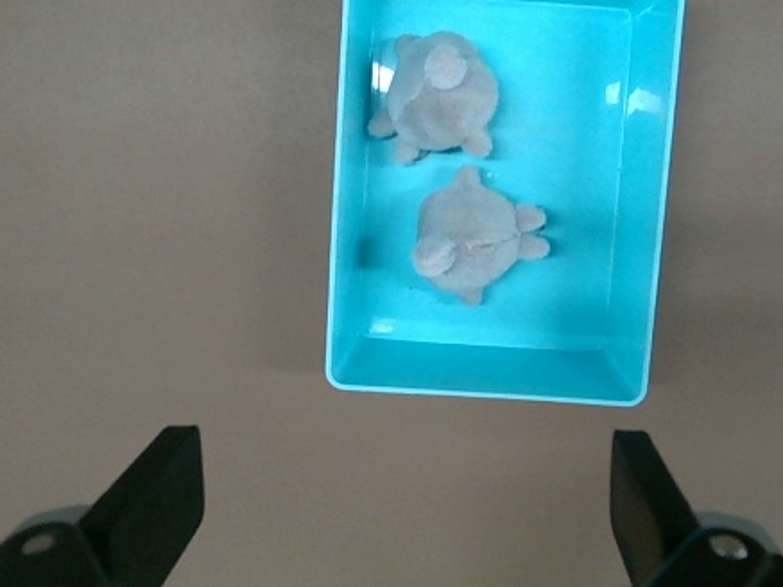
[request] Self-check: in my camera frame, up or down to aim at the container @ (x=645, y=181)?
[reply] up
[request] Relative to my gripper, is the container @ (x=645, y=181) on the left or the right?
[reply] right
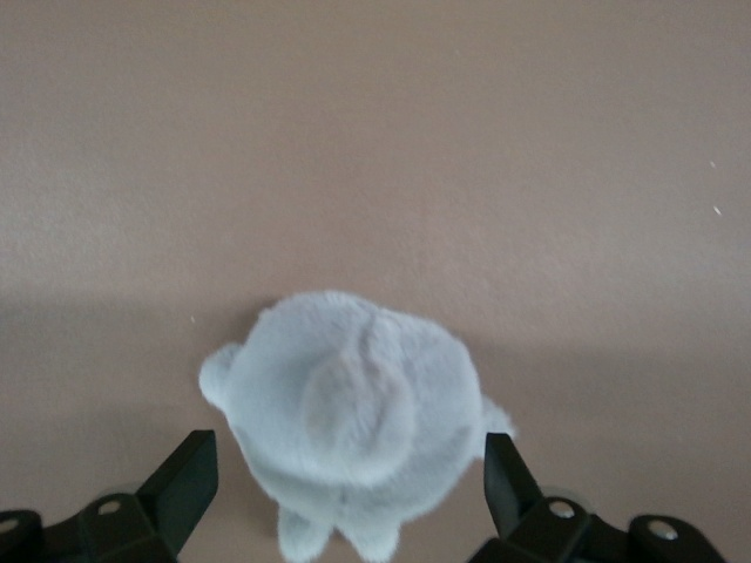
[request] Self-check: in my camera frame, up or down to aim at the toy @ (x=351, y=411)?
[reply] up
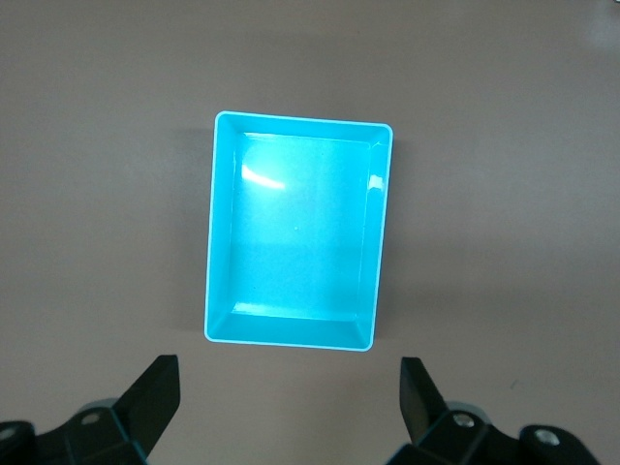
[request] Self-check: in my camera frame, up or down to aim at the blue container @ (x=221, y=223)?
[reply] up
